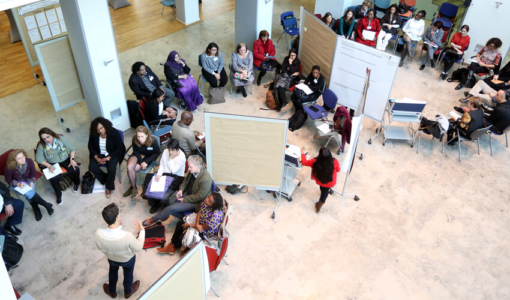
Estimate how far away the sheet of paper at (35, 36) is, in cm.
868.8
